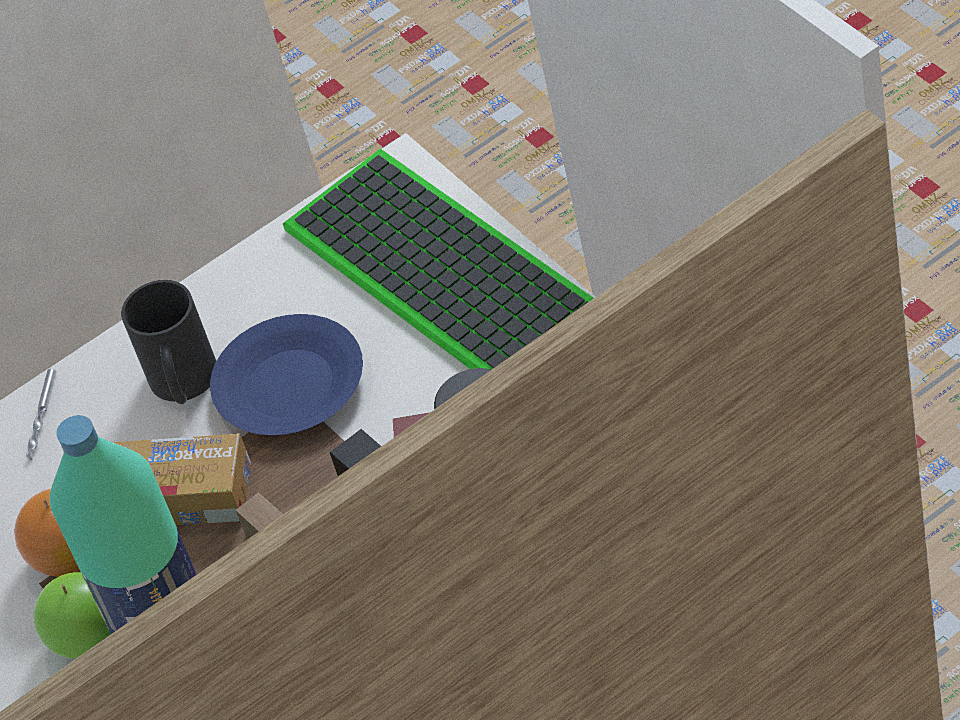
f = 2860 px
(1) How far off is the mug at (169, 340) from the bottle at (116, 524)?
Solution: 0.36 metres
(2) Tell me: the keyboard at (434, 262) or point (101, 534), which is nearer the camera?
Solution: Point (101, 534)
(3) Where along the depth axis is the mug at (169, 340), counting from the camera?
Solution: 2.63 metres
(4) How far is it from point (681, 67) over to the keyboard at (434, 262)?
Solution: 0.30 metres
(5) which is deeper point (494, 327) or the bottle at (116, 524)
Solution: Point (494, 327)
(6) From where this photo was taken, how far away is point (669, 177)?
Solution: 2.85 metres
